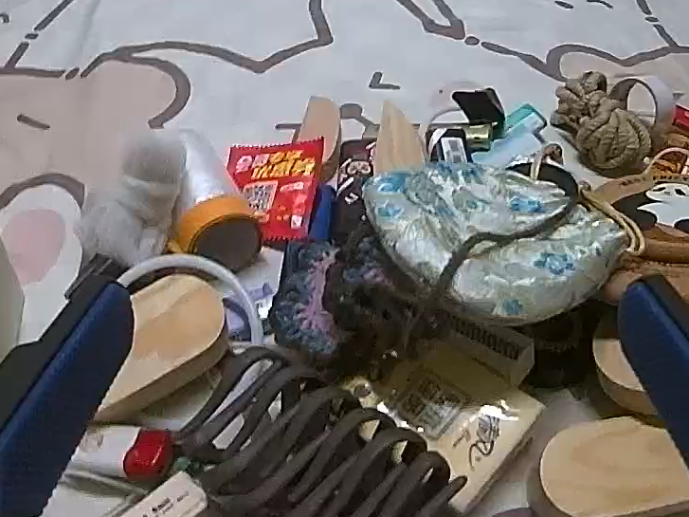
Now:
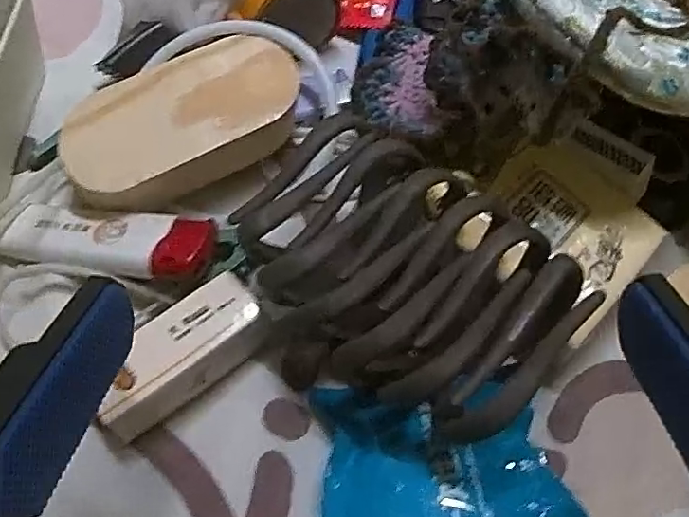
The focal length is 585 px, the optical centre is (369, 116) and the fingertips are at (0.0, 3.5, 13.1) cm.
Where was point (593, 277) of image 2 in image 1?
[473, 455]
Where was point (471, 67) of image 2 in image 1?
[354, 299]
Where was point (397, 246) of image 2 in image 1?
[304, 449]
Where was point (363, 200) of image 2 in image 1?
[282, 407]
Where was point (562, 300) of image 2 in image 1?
[435, 483]
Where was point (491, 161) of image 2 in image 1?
[384, 367]
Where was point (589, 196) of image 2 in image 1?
[469, 386]
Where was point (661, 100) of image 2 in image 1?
[508, 318]
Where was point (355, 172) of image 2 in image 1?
[266, 396]
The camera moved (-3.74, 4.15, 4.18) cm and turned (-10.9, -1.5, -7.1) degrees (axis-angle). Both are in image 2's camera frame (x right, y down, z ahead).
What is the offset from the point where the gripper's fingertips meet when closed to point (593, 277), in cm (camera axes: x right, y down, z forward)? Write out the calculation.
Same point in image 1: (473, 455)
Lens distortion: large, but it mostly cancels out here
Corrected for the turn = (473, 455) rotated by (10.9, 1.5, 7.1) degrees = (446, 331)
Shift in x = 446 - 593 = -147 px
Pixels from centre = 446 - 369 = 77 px
Depth = (focal length * move right - pixels from centre * move ahead) / shift = (585 * (-3.74) - 77 * 4.18) / (-147) = (-2187.9 - 321.86) / (-147) = -2509.76 / (-147) = 17.1 cm
Right of the camera ≈ 7.1 cm
Down from the camera ≈ 5.1 cm
Offset = (right, down, depth) - fingertips = (7.1, 5.1, 17.1) - (0.0, 3.5, 13.1) = (7.1, 1.6, 4.0) cm
Between the fingers? no
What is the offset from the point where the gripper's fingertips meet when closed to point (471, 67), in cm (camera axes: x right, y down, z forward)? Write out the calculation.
Same point in image 1: (354, 299)
Lens distortion: small
Corrected for the turn = (354, 299) rotated by (10.9, 1.5, 7.1) degrees = (355, 180)
Shift in x = 355 - 471 = -116 px
Pixels from centre = 355 - 369 = -14 px
Depth = (focal length * move right - pixels from centre * move ahead) / shift = (585 * (-3.74) - (-14) * 4.18) / (-116) = (-2187.9 - (-58.52)) / (-116) = -2129.38 / (-116) = 18.4 cm
Right of the camera = (x - centre x) * depth / focal length = (471 - 369) * 18.4 / 585 = 3.2 cm
Down from the camera = (y - centre y) * depth / focal length = (67 - 116) * 18.4 / 585 = -1.5 cm
Offset = (right, down, depth) - fingertips = (3.2, -1.5, 18.4) - (0.0, 3.5, 13.1) = (3.2, -5.0, 5.3) cm
Between the fingers? no
